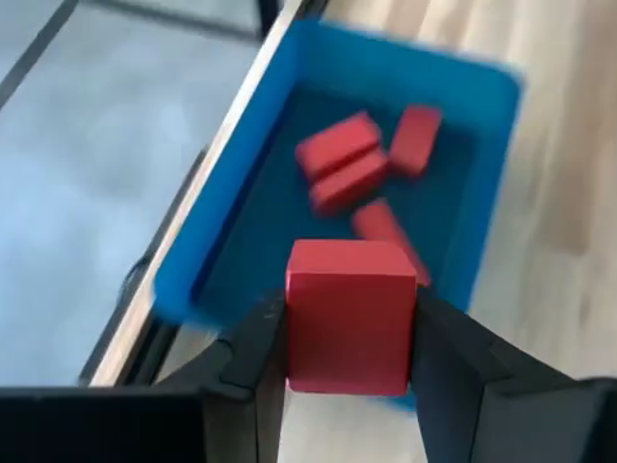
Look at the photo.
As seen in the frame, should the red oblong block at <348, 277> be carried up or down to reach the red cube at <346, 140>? up
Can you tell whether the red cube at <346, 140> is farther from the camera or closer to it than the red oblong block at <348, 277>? farther
